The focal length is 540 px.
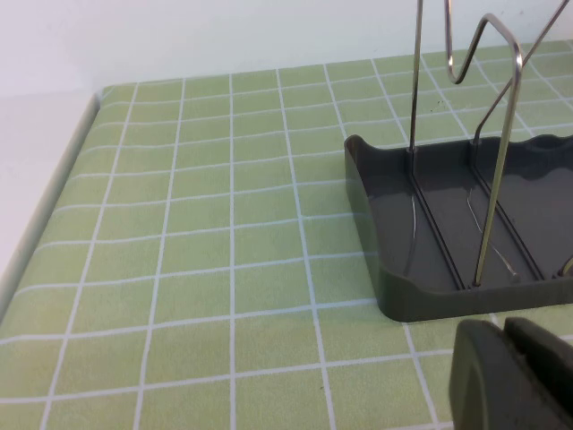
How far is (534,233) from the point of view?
364 millimetres

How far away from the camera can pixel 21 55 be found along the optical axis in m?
0.559

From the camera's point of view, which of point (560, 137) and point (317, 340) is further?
point (560, 137)

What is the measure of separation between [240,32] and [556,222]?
0.355 m

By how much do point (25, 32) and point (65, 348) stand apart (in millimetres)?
373

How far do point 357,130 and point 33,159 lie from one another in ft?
0.939

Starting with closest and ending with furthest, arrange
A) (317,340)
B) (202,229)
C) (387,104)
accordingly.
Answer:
(317,340), (202,229), (387,104)

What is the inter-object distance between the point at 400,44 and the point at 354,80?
0.237 feet

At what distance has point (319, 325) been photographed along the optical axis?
0.314 m

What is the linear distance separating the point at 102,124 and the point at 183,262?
0.227 meters

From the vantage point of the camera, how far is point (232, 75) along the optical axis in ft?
1.914

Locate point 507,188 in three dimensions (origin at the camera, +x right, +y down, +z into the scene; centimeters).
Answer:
(16.5, -2.5, 40.2)

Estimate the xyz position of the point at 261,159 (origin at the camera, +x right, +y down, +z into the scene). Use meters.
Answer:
(-0.018, -0.053, 0.454)

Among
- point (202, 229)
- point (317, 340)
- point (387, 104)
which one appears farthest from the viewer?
point (387, 104)

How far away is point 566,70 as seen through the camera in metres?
0.533

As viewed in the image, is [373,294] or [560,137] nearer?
[373,294]

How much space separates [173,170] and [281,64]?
0.203m

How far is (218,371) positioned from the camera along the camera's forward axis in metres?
0.296

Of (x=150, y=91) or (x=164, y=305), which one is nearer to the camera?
(x=164, y=305)

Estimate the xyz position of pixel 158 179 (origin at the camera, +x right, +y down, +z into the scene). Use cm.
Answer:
(-10.2, -3.5, 44.4)

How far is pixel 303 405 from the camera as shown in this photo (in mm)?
277

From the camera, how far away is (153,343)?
1.031 ft

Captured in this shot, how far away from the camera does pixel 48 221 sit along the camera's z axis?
0.412m
